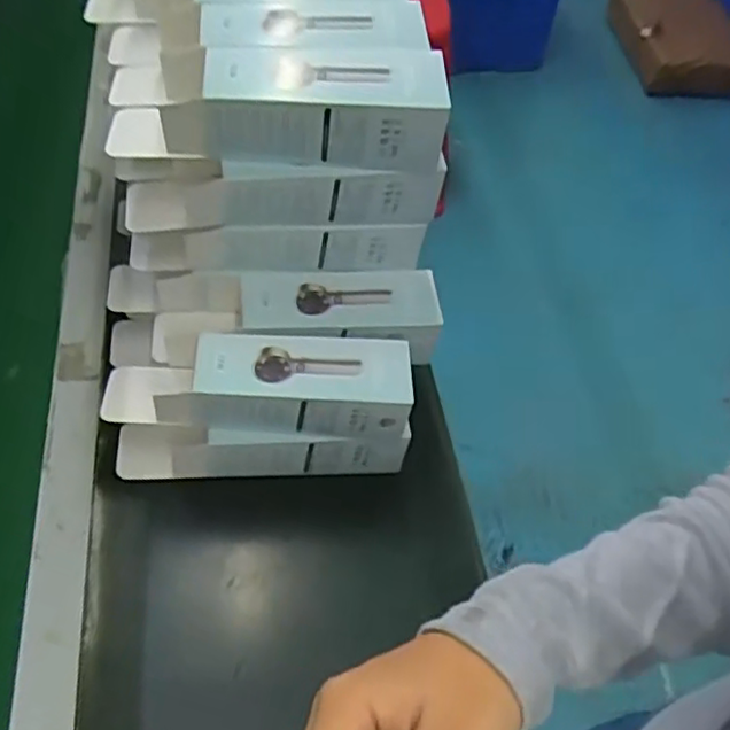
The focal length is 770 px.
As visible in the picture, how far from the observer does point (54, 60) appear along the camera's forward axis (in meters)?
0.86

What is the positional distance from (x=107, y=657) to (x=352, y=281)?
34.1 centimetres

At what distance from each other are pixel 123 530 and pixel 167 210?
0.808ft

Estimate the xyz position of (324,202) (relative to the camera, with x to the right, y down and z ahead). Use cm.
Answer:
(-3.0, -12.1, 57.3)

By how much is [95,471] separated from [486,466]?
1017mm

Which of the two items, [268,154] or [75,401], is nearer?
[268,154]

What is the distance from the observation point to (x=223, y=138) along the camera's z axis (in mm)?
526

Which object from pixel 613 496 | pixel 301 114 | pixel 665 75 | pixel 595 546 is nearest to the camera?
pixel 595 546

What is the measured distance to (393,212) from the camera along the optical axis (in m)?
0.60

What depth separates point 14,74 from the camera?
0.89m

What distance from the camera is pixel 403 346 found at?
1.956 feet

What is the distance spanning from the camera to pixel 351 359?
584mm

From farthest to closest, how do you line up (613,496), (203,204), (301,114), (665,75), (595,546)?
(665,75) > (613,496) > (203,204) > (301,114) > (595,546)

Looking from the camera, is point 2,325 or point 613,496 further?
point 613,496

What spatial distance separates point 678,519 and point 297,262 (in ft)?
1.26

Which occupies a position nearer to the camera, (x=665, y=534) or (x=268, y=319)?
(x=665, y=534)

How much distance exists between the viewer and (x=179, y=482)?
63.3 centimetres

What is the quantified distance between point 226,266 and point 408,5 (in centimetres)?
24.1

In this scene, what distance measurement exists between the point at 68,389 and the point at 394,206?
32.8cm

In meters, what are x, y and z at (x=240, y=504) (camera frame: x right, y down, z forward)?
(-0.104, 0.117, 0.645)

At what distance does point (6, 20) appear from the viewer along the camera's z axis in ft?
2.74

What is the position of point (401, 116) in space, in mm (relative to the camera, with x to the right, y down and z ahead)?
(24, -165, 510)

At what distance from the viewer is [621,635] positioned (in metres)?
0.31
